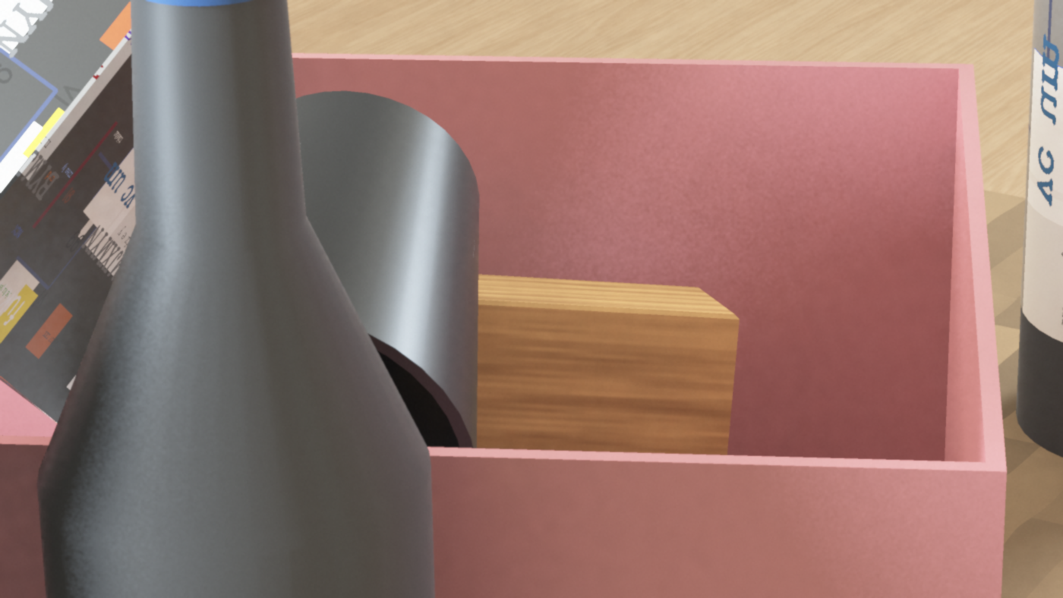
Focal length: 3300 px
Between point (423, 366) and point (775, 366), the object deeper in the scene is point (775, 366).
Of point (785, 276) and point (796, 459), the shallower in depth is point (796, 459).
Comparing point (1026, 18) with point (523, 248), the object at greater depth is point (1026, 18).
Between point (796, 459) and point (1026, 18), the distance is 3.87 metres.
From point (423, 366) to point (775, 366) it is 0.26 metres.
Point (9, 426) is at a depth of 0.98 metres.
